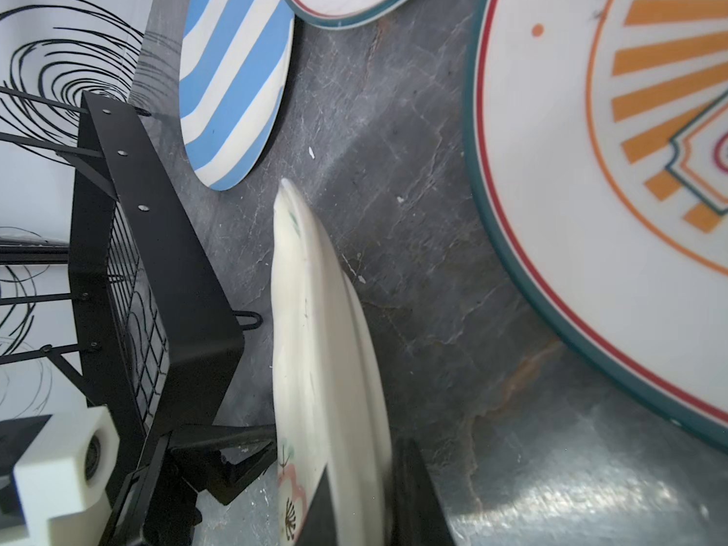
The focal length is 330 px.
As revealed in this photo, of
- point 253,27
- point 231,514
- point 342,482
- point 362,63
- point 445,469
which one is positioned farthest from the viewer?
point 231,514

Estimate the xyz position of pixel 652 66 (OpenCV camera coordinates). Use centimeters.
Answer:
(8.6, -5.7, 9.4)

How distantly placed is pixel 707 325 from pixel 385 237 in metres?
0.128

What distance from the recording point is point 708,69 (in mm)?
87

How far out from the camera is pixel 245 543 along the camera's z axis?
0.306 m

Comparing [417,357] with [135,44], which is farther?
[135,44]

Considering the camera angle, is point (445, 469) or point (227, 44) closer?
point (445, 469)

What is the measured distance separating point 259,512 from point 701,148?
354 millimetres

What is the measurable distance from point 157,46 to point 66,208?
0.523 m

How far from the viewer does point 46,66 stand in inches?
20.10

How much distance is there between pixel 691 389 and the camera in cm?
8.7

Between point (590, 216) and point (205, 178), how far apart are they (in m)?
0.308

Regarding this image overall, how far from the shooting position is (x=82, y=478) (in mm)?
152

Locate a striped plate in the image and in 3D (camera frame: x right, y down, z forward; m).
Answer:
(233, 82), at (-0.110, -0.150, 0.280)

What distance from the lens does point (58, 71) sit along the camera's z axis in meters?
0.522

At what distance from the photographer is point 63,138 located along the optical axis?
0.609 meters

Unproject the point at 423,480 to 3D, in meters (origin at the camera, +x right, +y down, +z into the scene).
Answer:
(0.014, 0.046, 0.077)

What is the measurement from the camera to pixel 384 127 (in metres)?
0.177
